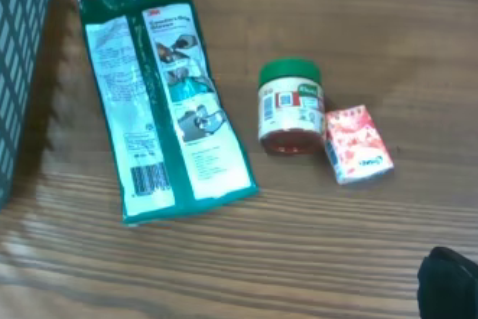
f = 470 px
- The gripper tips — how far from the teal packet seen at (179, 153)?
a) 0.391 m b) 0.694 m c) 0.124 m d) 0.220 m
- a
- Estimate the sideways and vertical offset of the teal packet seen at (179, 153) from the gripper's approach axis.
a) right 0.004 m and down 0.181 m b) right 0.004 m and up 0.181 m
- a
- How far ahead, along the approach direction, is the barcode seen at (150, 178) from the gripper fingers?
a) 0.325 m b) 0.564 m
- a
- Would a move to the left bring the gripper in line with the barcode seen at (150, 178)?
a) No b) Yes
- b
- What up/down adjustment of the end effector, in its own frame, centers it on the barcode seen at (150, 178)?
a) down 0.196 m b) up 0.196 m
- a
